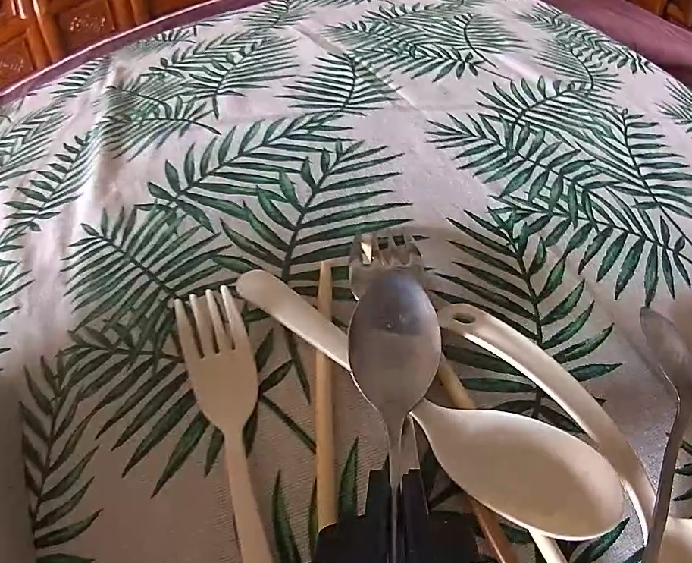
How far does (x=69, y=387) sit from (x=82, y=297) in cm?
4.8

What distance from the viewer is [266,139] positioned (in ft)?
0.860

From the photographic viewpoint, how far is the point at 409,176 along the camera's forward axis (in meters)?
0.229

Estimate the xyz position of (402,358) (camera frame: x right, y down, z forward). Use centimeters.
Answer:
(1.8, 2.4, 14.5)

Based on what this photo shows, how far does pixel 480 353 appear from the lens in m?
0.161

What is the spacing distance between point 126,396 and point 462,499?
127 millimetres

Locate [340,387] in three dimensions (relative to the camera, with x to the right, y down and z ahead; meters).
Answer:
(-0.002, 0.036, 0.157)

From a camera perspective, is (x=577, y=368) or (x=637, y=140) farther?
(x=637, y=140)

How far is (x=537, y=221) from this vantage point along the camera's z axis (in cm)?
20.5

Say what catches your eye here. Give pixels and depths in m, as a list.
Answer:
- cream plastic fork (221, 345): 0.163 m
- pale chopstick (327, 459): 0.137 m
- metal spoon (395, 338): 0.149 m
- metal fork (384, 250): 0.192 m

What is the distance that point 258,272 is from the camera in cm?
18.1

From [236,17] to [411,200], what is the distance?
371 mm

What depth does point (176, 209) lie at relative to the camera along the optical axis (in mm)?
226

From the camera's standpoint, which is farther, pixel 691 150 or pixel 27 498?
pixel 691 150

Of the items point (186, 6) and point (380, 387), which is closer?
point (380, 387)

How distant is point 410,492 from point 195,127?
0.260 metres

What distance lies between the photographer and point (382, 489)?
103mm

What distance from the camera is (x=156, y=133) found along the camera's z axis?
11.12 inches
